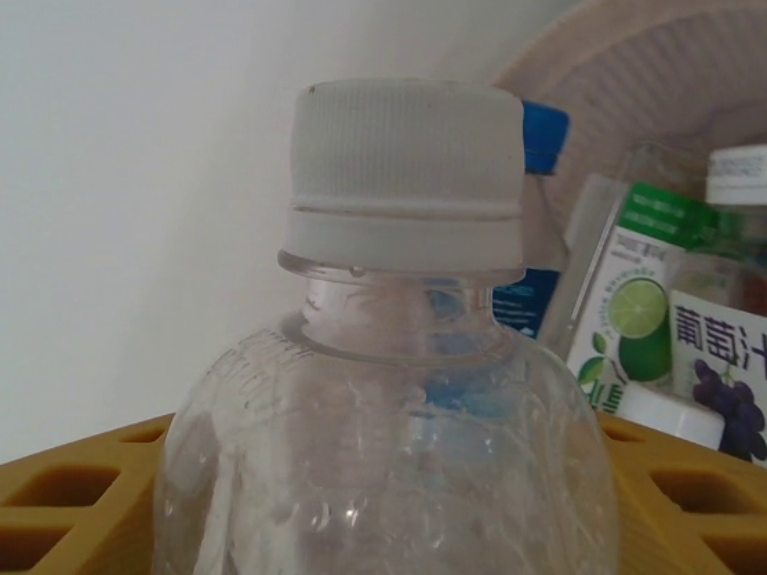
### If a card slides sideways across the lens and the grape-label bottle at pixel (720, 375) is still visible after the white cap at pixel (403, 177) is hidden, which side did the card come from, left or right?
Left

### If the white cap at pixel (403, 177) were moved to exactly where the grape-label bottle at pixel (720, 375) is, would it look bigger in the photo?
No

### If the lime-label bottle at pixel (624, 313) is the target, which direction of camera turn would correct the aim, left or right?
Right

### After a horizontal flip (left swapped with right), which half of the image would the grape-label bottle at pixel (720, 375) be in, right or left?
Left

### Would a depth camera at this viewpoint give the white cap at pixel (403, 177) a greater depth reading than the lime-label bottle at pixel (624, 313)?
No

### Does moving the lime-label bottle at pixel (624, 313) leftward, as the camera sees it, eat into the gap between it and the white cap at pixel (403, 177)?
Yes

